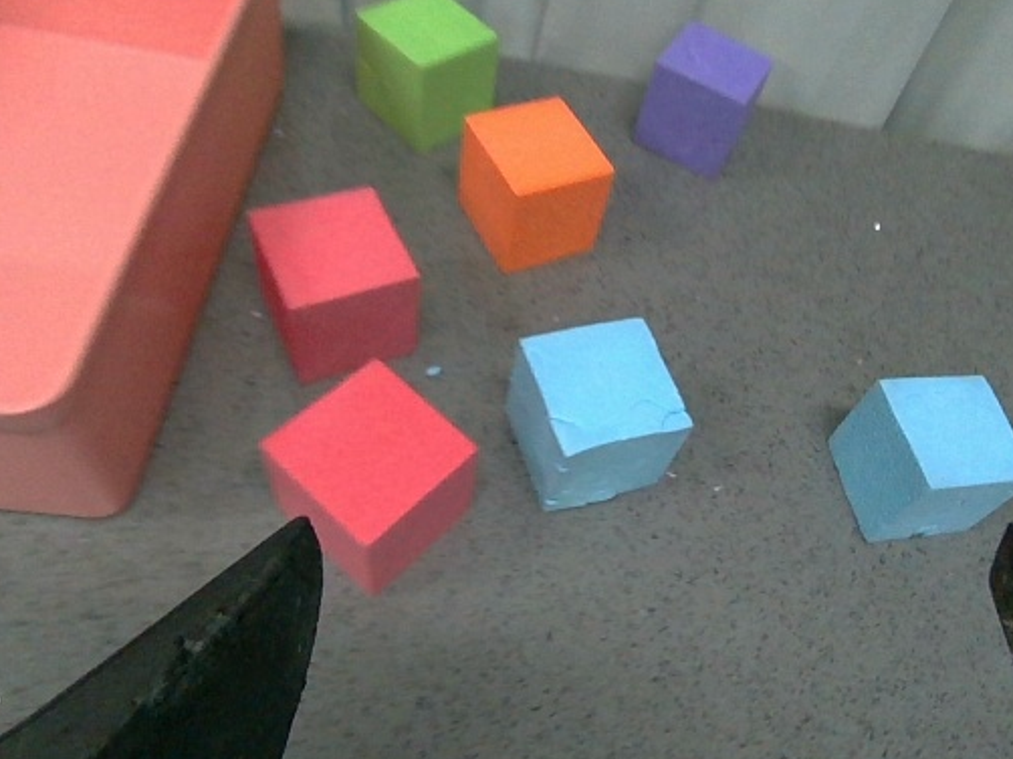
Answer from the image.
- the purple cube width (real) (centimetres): 6.4
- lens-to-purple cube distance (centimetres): 48.9
